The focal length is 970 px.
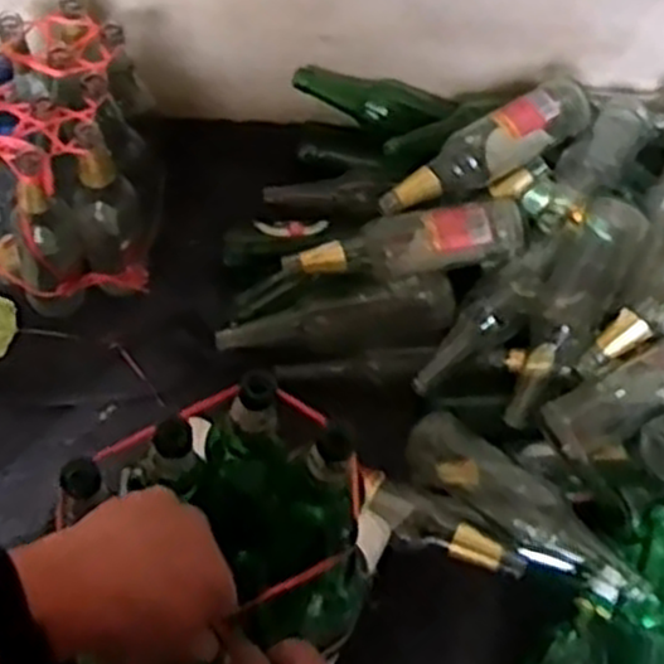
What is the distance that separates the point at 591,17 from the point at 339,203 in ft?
1.163

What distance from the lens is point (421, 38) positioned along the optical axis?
1138mm

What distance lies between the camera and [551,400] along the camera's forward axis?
1.037 meters

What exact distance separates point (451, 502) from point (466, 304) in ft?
0.697

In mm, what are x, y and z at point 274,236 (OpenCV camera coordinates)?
(-69, -114, 1141)

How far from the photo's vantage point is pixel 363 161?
47.09 inches

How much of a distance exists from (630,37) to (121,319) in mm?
677

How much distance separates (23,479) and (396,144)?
0.561m

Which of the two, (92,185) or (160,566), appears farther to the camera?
(92,185)

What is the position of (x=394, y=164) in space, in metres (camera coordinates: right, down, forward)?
(0.072, -0.195, 1.126)

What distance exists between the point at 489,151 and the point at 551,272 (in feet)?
0.511

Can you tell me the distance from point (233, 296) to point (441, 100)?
14.25 inches

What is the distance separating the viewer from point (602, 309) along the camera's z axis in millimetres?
1046

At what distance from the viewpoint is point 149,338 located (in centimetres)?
110.7

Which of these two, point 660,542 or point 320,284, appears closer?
point 660,542

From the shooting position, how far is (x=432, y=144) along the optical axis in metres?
1.110

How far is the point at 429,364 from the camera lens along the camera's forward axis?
104.4 cm

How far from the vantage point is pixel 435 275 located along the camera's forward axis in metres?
1.090

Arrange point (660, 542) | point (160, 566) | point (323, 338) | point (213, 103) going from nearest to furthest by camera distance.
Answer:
1. point (160, 566)
2. point (660, 542)
3. point (323, 338)
4. point (213, 103)

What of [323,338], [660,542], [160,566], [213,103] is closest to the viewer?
[160,566]

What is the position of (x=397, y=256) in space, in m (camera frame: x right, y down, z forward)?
(0.071, -0.084, 1.069)

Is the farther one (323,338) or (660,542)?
(323,338)

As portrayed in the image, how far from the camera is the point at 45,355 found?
109.5cm
